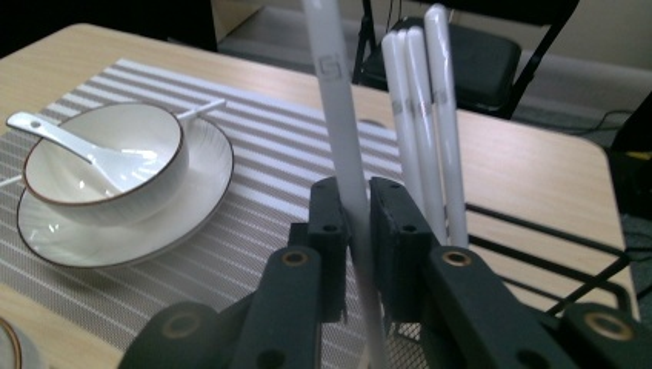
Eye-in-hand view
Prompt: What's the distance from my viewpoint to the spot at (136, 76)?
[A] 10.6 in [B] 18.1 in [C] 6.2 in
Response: B

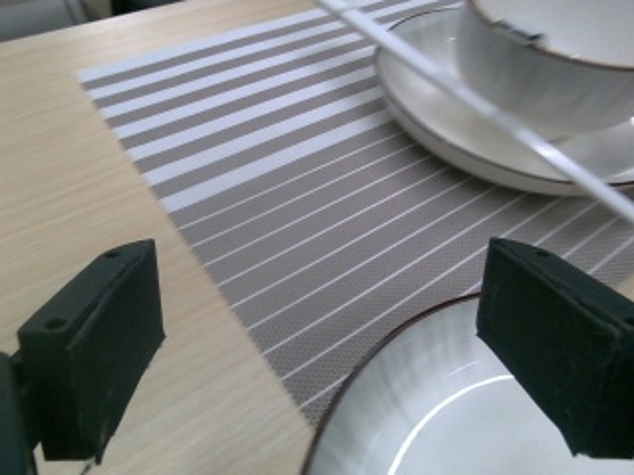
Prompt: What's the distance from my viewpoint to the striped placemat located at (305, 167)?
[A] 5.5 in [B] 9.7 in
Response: B

